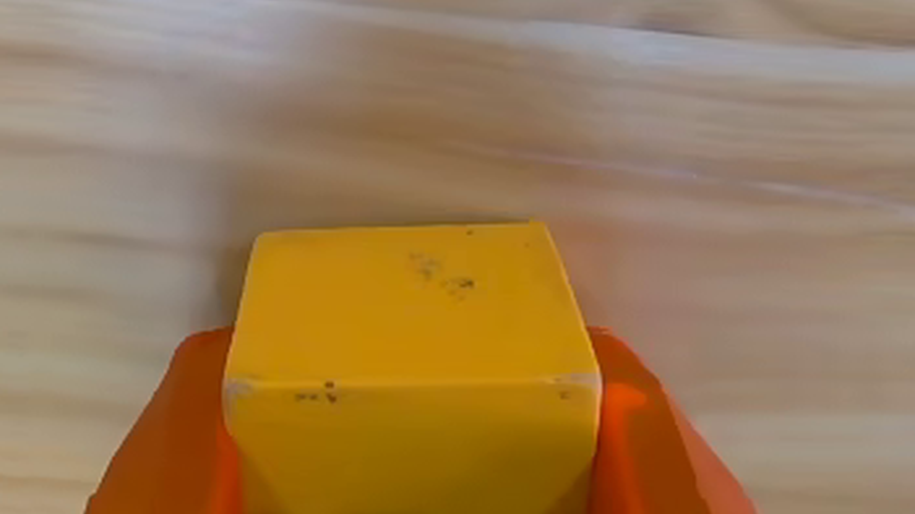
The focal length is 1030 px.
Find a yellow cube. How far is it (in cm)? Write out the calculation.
Location: (410, 379)
Endpoints: (231, 428), (598, 415)
Apparent span = √((598 - 231)² + (428 - 415)²) = 367 px
Physical span ≈ 4.0 cm
Distance from the camera = focal length · physical span / apparent span = 1030 · 4.0 / 367 = 11.2 cm
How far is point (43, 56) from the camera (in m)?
0.132
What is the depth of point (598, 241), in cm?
14.2
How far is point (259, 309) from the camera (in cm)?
12.2
